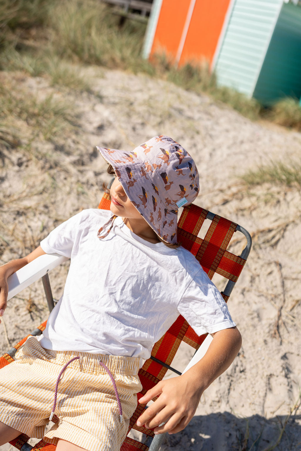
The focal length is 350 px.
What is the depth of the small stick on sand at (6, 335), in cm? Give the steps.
Edges: (2, 317), (9, 349)
Real span ~ 19.9 cm
Span in pixels = sqrt((9 - 2)**2 + (349 - 317)**2) = 33 px
Depth = focal length * real span / span in pixels = 350 * 19.9 / 33 = 211.1 cm
